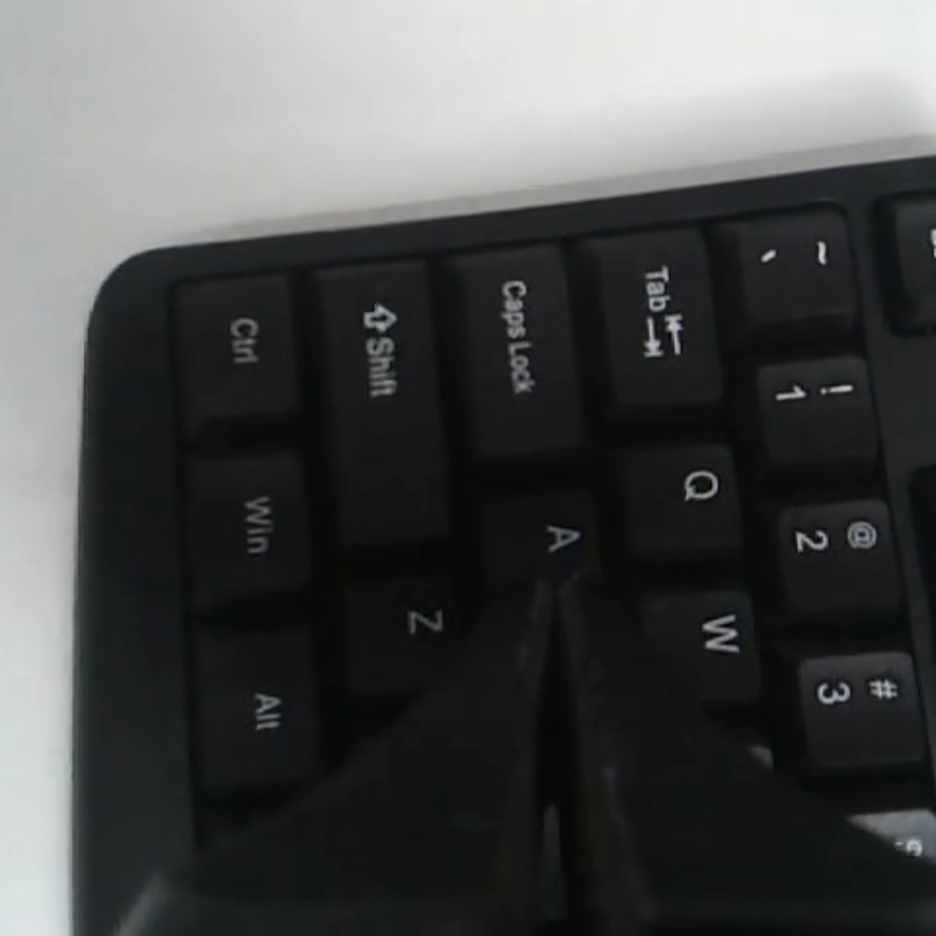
Do we move right or left to line up with the keyboard @ (x=792, y=408)? Tell me briefly. -> Pretty sure it's right.
Project the fingertip-to-keyboard @ (x=792, y=408) vector onto the approach axis: how long is it? In cm, please. Tell me briefly. -> 1.9 cm or so.
What is the vertical displacement of the keyboard @ (x=792, y=408) from the gripper axis in the gripper's frame? In cm, please. Tell me briefly. -> Move 3.2 cm up.
